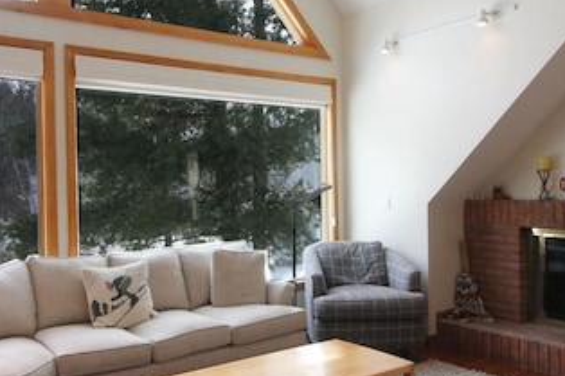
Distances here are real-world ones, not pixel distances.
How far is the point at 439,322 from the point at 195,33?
295 cm

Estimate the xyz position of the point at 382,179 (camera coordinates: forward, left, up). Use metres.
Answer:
(4.86, -0.83, 0.07)

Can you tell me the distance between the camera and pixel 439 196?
178 inches

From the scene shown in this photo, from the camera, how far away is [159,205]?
4.12m

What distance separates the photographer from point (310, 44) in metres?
5.00

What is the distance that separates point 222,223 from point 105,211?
101 centimetres

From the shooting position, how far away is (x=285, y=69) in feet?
15.8

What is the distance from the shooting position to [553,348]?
3865 millimetres

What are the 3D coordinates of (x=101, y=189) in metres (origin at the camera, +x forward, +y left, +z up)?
(3.82, 1.28, -0.01)

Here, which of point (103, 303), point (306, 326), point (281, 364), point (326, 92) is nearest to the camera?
point (281, 364)

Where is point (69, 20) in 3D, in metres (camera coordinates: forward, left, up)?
(3.63, 1.43, 1.12)

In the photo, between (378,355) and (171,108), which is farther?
(171,108)

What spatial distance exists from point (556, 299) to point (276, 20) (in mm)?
3131

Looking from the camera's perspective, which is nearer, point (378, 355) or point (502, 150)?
point (378, 355)

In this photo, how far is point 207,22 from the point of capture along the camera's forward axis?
4389 millimetres

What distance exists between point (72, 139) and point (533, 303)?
3.66m

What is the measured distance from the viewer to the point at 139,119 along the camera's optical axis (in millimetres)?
4025

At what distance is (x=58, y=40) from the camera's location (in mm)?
3573

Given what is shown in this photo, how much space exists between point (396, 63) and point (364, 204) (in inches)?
48.0

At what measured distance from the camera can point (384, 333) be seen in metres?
4.03

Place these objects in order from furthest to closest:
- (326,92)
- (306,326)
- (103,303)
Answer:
(326,92) > (306,326) > (103,303)

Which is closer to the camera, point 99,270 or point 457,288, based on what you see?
point 99,270

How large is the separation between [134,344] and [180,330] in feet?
1.04
